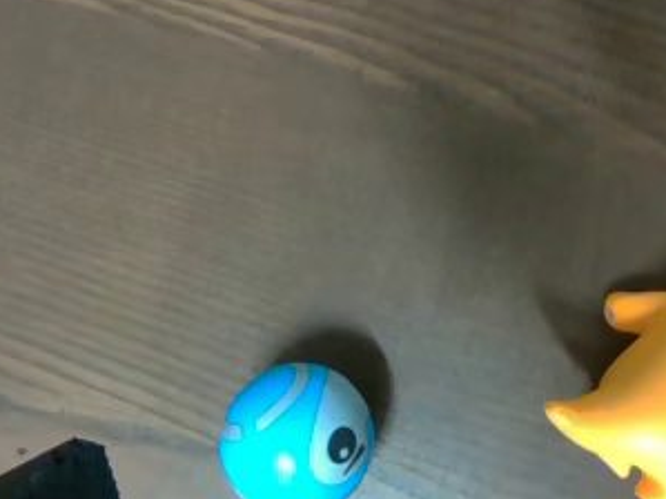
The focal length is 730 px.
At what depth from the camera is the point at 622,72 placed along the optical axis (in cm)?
32.4

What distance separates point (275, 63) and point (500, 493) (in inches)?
8.84

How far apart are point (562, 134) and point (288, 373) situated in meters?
0.164

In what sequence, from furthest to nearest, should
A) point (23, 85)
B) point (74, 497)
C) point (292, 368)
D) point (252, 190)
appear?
point (23, 85) → point (252, 190) → point (292, 368) → point (74, 497)

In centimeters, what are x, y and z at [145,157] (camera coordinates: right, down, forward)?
(-8.7, -4.5, 36.1)

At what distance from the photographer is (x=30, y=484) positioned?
85 mm

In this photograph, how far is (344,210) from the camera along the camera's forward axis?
339 millimetres

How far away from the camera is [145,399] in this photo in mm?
343

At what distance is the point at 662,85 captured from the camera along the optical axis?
319 mm

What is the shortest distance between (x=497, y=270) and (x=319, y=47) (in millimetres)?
138

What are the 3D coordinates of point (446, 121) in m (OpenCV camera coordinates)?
(0.054, -0.061, 0.336)

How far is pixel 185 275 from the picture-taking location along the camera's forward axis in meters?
0.348

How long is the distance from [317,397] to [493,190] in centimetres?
12.5

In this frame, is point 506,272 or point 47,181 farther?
point 47,181

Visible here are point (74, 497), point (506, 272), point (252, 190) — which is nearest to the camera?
point (74, 497)

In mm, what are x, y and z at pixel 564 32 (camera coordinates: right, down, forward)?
(111, -105, 332)

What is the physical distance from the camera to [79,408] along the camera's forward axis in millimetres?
348

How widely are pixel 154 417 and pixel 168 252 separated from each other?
74 millimetres

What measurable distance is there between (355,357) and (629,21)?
0.205 m

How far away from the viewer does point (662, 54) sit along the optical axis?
1.055 feet

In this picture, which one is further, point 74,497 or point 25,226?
point 25,226

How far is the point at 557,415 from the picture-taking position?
25.2 cm

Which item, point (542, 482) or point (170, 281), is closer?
point (542, 482)
